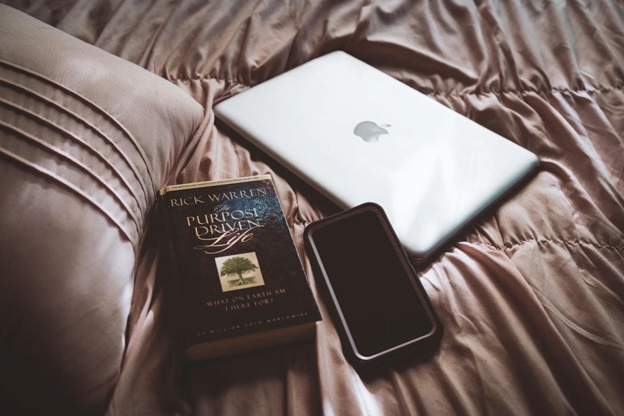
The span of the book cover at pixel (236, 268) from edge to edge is one hundred five millimetres.
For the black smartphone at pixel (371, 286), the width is seventy-seven millimetres.
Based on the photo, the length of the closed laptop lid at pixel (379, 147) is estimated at three hundred seven millimetres.
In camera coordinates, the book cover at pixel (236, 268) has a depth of five hundred seventy-three millimetres.
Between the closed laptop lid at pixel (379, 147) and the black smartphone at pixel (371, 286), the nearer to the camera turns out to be the black smartphone.
